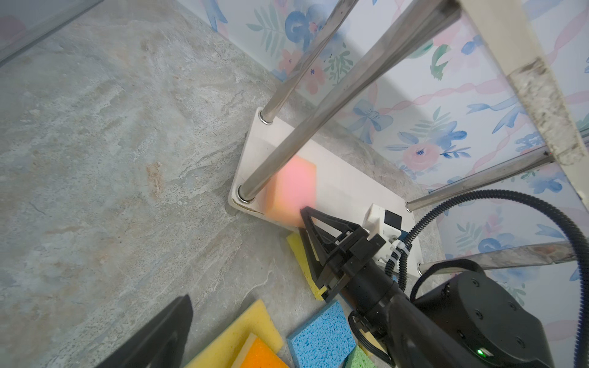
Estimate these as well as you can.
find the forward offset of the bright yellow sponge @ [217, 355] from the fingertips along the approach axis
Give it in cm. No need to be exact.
About 7 centimeters, forward only.
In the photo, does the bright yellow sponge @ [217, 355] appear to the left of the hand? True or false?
true
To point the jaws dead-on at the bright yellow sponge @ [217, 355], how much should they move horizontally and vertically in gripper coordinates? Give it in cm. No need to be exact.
Move the gripper 9 centimeters to the left and 19 centimeters down.
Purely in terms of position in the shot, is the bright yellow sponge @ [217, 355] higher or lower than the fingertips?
In the shot, the bright yellow sponge @ [217, 355] appears lower than the fingertips.
